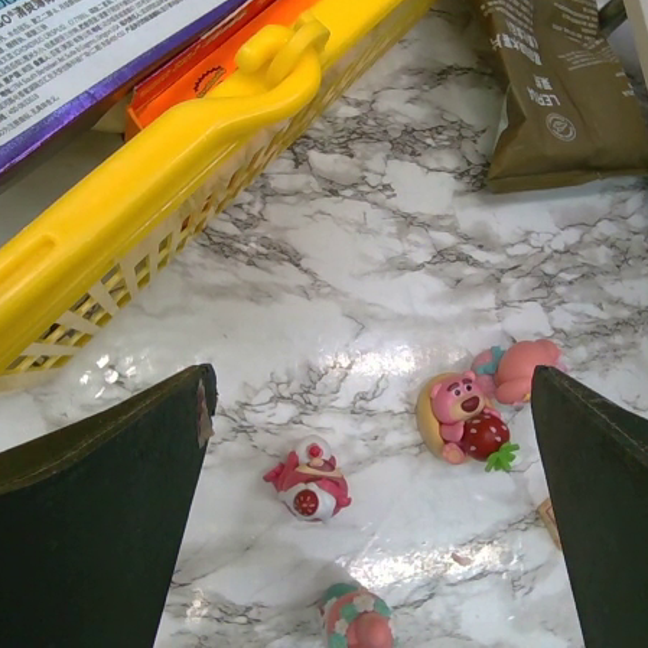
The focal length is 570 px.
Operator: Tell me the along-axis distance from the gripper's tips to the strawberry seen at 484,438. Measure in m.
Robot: 0.083 metres.
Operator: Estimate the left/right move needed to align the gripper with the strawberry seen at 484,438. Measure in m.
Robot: Right by 0.062 metres.
